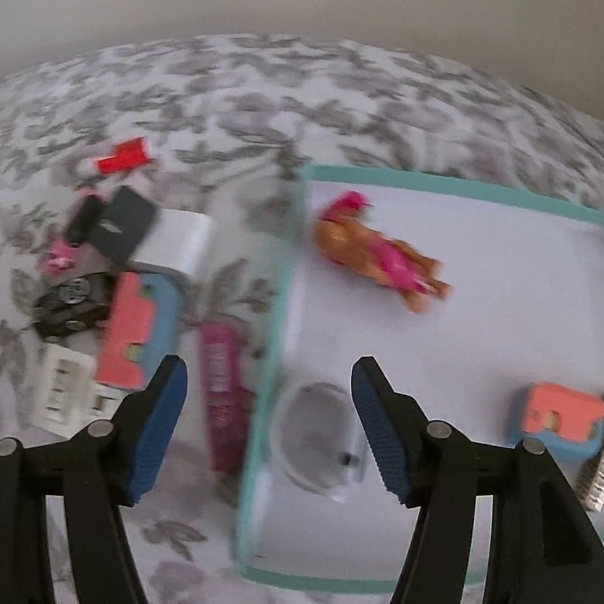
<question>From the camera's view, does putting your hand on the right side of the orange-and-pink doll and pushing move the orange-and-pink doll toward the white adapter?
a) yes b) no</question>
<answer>a)</answer>
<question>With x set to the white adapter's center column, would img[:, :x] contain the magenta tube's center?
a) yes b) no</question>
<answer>b)</answer>
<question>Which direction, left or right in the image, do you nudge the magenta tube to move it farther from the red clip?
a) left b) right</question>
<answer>b)</answer>
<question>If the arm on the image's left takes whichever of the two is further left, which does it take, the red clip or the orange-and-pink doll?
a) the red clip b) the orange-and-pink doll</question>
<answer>a)</answer>
